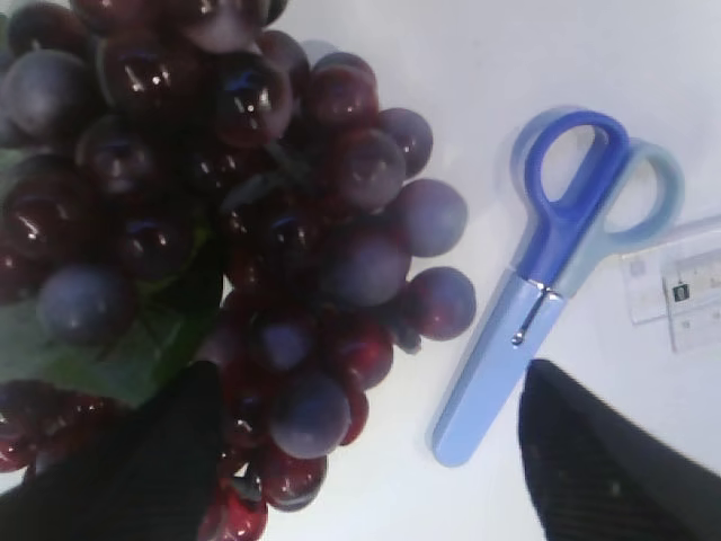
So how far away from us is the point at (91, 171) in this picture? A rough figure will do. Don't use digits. Eleven centimetres.
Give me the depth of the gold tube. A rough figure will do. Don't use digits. No gold tube in view.
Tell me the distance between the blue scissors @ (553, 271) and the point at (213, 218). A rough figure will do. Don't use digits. Eleven centimetres.
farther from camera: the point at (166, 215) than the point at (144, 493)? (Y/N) Y.
